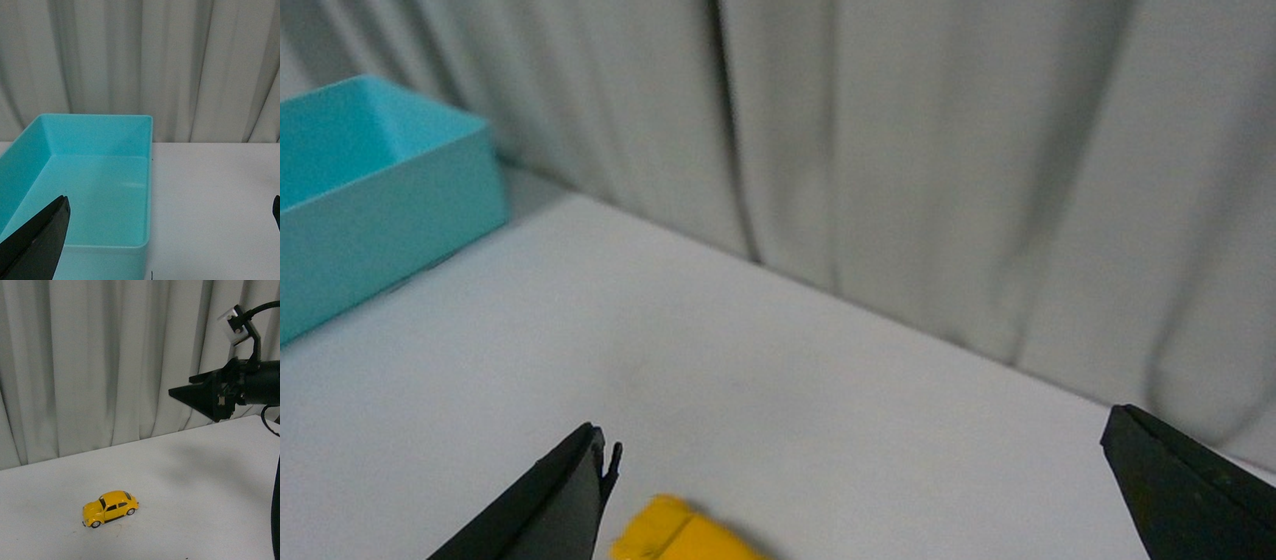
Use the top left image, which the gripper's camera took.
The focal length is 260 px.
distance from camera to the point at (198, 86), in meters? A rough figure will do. 0.56
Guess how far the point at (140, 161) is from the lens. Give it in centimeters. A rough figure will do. 57
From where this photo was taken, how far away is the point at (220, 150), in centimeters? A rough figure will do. 62
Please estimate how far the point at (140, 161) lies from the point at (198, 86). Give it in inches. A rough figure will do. 8
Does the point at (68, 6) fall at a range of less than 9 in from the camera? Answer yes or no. no
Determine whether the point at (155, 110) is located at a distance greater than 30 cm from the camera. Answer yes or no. yes
